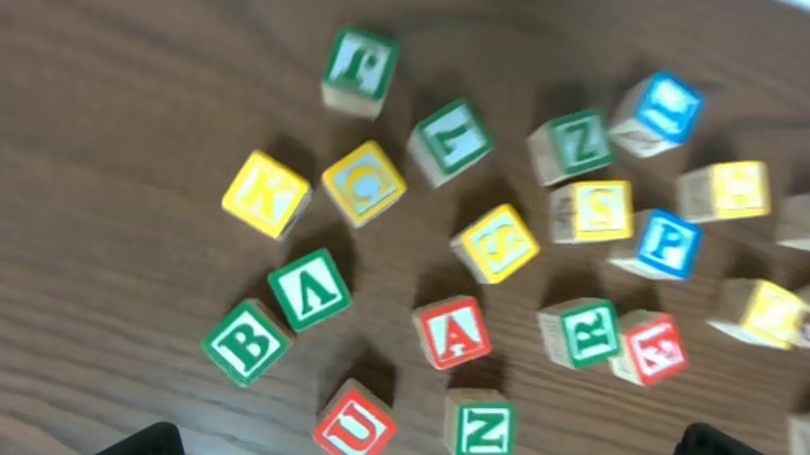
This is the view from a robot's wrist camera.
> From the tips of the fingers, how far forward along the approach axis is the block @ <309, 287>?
around 140 millimeters
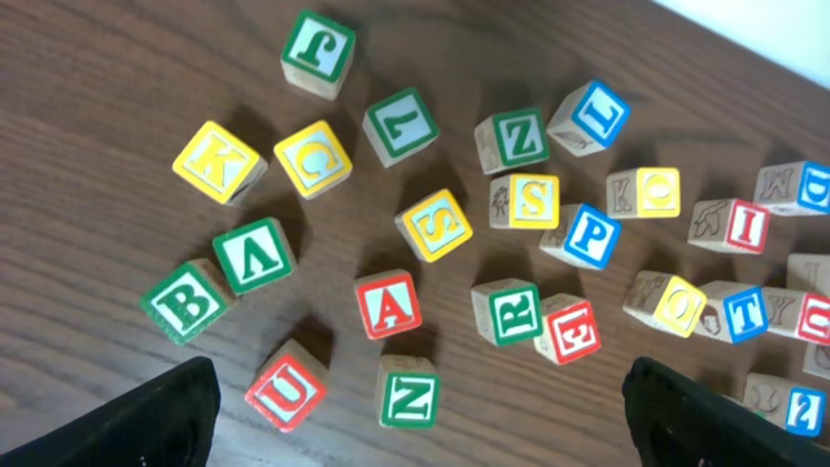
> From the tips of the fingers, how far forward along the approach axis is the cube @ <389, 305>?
around 110 millimeters
